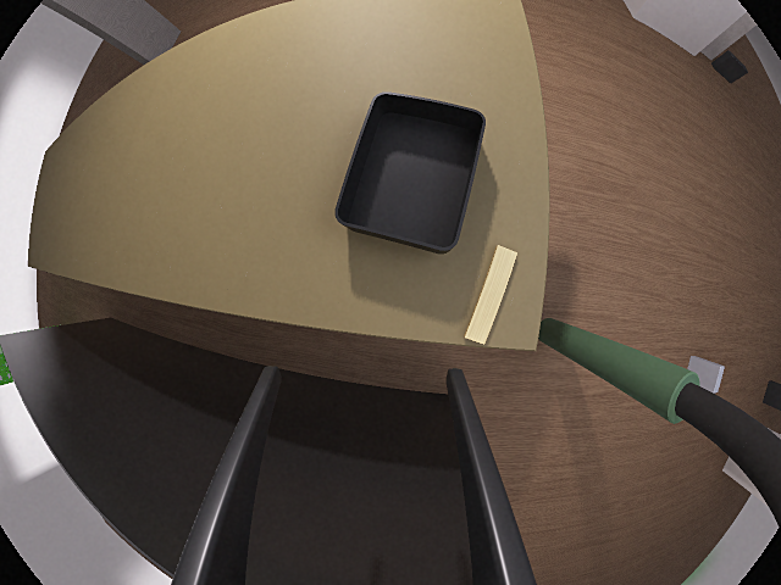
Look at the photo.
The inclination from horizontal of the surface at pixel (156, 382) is 90 deg.
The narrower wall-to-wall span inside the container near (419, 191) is 11.9 centimeters.
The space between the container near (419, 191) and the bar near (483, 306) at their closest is 4.6 centimeters.
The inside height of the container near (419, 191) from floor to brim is 4.1 centimeters.
